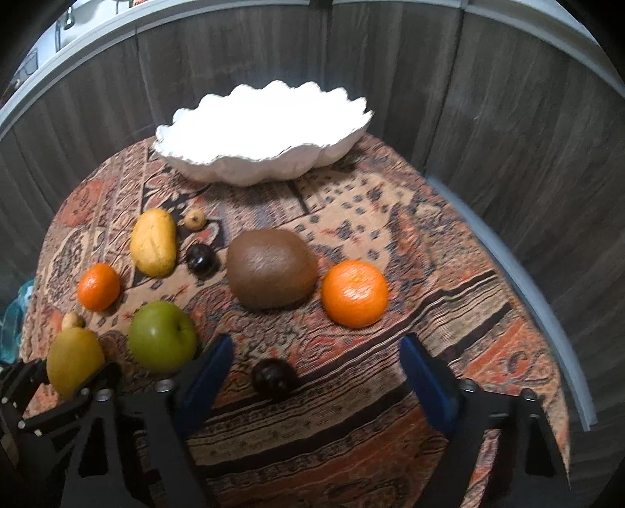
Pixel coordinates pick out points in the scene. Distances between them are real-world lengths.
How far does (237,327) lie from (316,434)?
92mm

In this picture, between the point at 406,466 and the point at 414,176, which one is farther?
the point at 414,176

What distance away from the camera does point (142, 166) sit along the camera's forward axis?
0.30 meters

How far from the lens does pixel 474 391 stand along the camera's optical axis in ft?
0.20

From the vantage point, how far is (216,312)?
0.17m

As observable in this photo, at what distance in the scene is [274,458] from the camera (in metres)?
0.11

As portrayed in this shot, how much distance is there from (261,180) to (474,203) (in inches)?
12.44

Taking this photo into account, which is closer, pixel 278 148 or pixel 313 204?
pixel 313 204

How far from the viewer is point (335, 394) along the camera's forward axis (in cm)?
13.9

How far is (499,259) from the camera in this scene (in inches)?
11.68

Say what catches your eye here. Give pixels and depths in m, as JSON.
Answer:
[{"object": "glossy dark plum", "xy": [273, 378], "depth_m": 0.126}, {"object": "fuzzy kiwi", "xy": [271, 274], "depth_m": 0.146}, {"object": "wavy white bowl", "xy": [265, 133], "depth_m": 0.328}]

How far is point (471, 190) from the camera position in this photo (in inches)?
12.02

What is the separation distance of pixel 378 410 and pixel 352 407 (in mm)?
17

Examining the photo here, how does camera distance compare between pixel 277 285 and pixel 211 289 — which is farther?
pixel 211 289

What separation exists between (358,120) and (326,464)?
0.35 meters

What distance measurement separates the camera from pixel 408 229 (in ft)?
0.65

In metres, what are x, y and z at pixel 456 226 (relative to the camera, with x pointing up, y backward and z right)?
(0.046, -0.227, 0.152)

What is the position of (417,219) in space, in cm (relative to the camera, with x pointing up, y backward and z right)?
(5.1, -23.0, 10.5)
